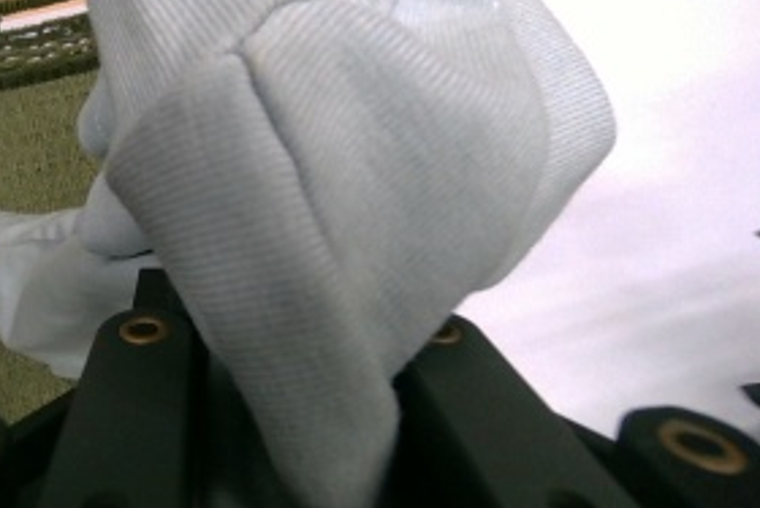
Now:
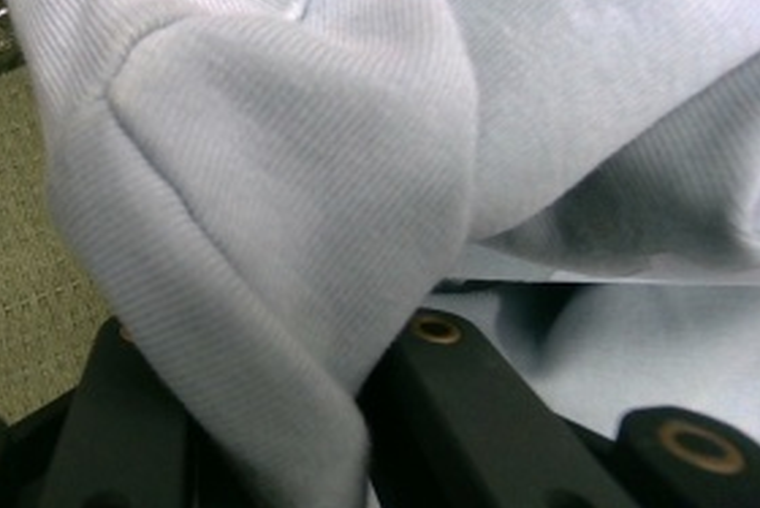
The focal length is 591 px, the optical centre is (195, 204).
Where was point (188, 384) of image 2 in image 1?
moved
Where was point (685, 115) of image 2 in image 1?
out of view
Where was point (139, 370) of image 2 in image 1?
on the gripper
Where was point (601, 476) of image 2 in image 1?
on the gripper
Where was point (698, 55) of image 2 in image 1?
out of view
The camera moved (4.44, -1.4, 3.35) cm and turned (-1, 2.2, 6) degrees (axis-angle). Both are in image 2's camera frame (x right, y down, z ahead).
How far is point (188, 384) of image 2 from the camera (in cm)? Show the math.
Match in image 1: it moved, so can't triangulate
Depth ≈ 6.5 cm
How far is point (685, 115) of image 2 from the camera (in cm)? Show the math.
Match in image 1: out of view, so can't triangulate
Depth ≈ 8.6 cm
